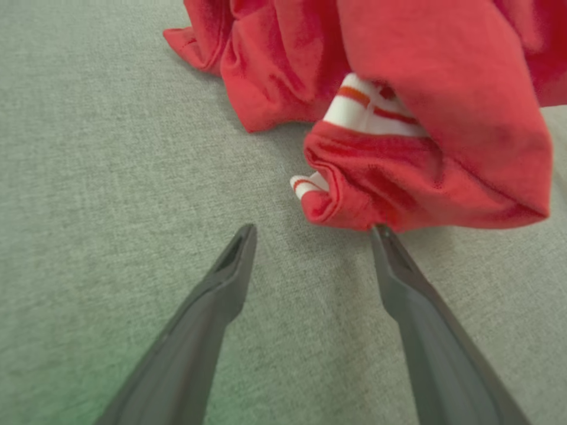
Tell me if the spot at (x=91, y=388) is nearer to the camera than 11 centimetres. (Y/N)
Y
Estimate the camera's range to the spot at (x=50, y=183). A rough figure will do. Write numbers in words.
Eleven centimetres
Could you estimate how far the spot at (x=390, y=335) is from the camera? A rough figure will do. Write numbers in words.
Eleven centimetres
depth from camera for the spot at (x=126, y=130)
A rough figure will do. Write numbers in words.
Thirteen centimetres
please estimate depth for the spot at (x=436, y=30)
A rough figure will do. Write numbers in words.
Seven centimetres
